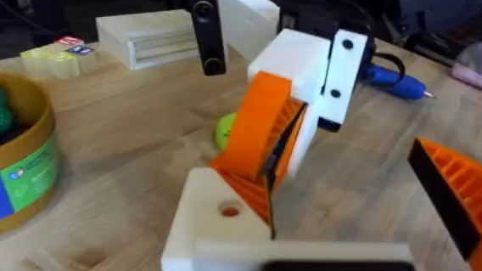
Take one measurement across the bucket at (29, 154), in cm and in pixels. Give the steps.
True span ≈ 13.4 cm
Opposite edges: (29, 79), (29, 218)
Span in pixels = 218 - 79 = 139 px
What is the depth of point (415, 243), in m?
0.363
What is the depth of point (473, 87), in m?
0.807
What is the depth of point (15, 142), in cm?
24.4
